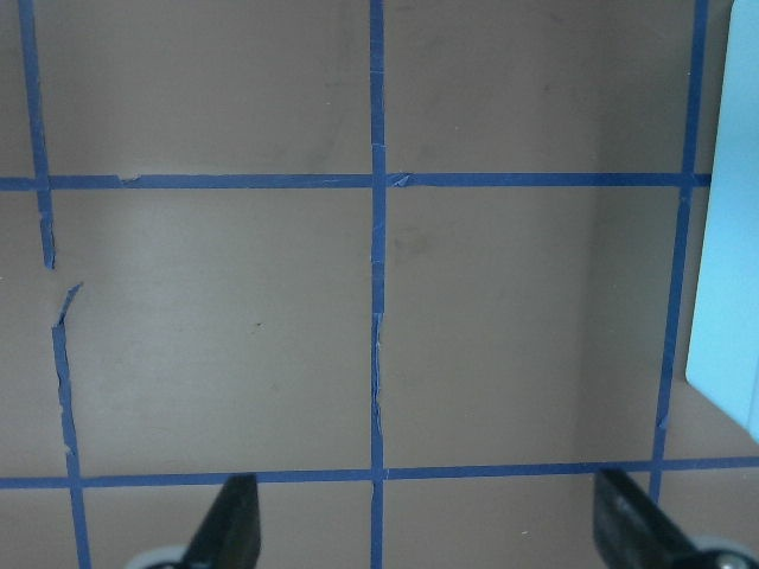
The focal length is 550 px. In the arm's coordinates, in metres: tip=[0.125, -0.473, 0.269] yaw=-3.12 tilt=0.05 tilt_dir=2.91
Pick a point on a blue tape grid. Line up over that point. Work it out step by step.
Blue tape grid: at (686, 178)
Going straight down, the gripper lands at: (380, 315)
Error right in the image ≈ 0.236 m
Error up in the image ≈ 0.102 m
Image right, in the arm's axes = (cos(yaw), sin(yaw)) = (cos(-3.12), sin(-3.12)) = (-1.000, -0.022)
Image up, in the arm's axes = (-sin(yaw), cos(yaw)) = (0.022, -1.000)
Move = error right * image right + error up * image up = 0.236 * (-1.000, -0.022) + 0.102 * (0.022, -1.000) = (-0.234, -0.107) m
Goal = tip + move = (0.125, -0.473) + (-0.234, -0.107) = (-0.109, -0.580) m
Distance to move = sqrt((-0.234)^2 + (-0.107)^2) = 0.257 m
Already lined up (within 0.02 m)? 0.257 >= 0.02, so no
